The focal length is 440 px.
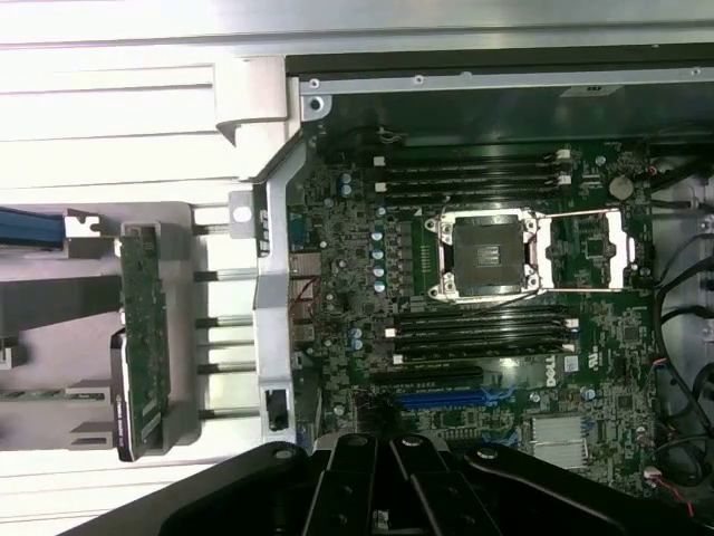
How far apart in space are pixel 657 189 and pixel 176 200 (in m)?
0.414

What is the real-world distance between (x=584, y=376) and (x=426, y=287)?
0.155 m

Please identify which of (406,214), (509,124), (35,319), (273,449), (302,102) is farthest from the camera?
(406,214)

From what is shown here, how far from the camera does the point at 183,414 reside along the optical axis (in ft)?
1.189

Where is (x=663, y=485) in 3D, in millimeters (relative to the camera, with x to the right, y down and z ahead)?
(260, 179, 368)

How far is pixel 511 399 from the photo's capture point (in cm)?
36.7

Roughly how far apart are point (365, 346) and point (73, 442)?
250 millimetres

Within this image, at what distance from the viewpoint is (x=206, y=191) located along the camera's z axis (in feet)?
1.225

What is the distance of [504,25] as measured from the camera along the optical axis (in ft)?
1.223

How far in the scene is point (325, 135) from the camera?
0.994 feet

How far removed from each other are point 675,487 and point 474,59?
38.9 cm

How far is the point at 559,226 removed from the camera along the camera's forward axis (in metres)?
0.365

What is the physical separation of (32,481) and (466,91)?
18.19 inches

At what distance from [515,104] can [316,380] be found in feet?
0.782

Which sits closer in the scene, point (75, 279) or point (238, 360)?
point (75, 279)

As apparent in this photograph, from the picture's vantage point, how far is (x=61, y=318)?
0.290 meters

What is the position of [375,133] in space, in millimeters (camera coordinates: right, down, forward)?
(14, -99, 311)

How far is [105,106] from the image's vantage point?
37.0 centimetres

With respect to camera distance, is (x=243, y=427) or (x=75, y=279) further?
(x=243, y=427)

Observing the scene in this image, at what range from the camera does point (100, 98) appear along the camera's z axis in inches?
14.54

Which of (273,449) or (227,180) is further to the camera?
(227,180)

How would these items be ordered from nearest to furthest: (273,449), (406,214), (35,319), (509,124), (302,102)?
1. (273,449)
2. (302,102)
3. (35,319)
4. (509,124)
5. (406,214)

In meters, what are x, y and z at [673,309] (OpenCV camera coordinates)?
(0.278, 0.032, 0.380)
